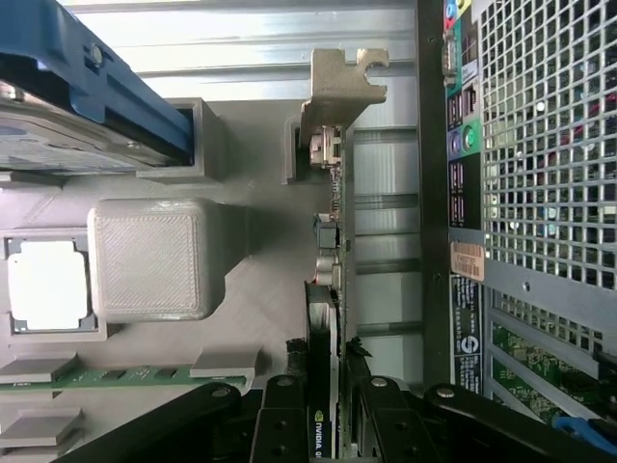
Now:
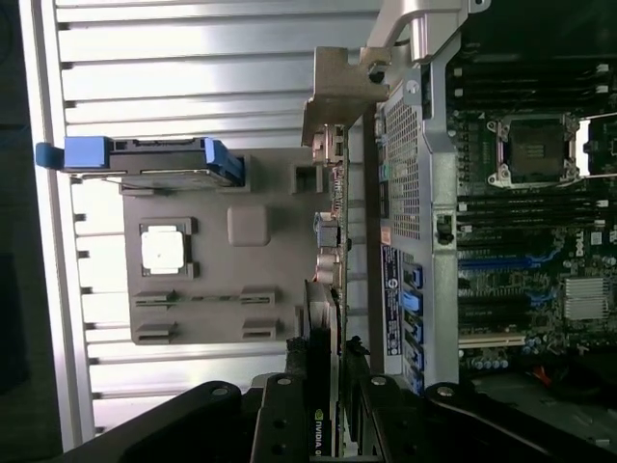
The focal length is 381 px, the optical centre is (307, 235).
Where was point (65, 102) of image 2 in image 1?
out of view
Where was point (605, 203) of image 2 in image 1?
out of view
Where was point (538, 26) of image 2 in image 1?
out of view
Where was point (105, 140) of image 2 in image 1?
out of view
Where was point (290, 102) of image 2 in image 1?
[285, 19]
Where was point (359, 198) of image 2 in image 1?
[406, 191]
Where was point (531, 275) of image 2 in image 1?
out of view
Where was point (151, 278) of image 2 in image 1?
[30, 337]
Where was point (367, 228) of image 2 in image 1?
[424, 244]
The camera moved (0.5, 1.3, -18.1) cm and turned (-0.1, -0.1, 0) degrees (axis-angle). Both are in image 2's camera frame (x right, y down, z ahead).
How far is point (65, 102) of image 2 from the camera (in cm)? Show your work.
Same point in image 1: out of view, so can't triangulate
Estimated depth ~ 40.4 cm
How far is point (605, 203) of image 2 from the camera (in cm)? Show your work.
Same point in image 1: out of view, so can't triangulate
Estimated depth ~ 38.3 cm
